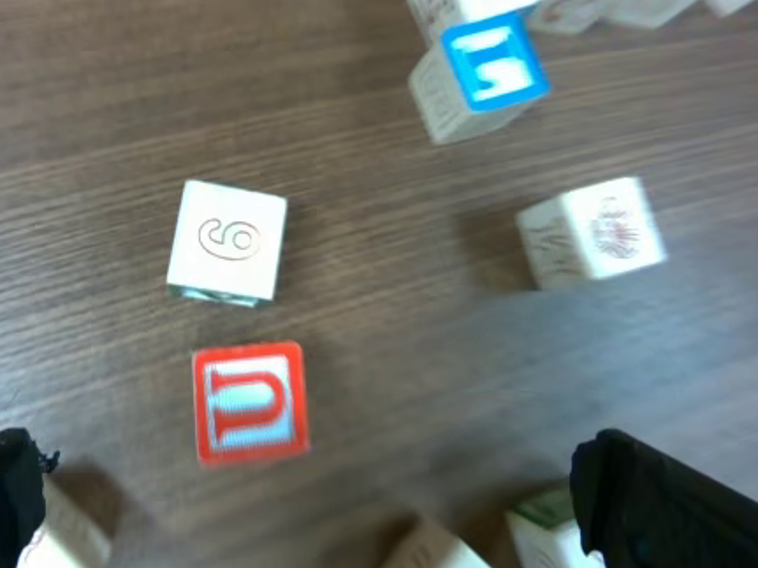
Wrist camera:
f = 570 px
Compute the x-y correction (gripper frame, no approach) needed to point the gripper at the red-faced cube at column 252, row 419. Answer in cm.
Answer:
left: 1.7 centimetres and down: 3.3 centimetres
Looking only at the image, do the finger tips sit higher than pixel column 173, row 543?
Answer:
yes
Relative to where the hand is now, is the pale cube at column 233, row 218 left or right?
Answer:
left
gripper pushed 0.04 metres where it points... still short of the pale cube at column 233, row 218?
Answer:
yes
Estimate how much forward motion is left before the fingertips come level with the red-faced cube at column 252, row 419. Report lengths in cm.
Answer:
4.7 centimetres
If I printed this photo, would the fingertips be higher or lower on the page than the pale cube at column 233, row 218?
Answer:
lower
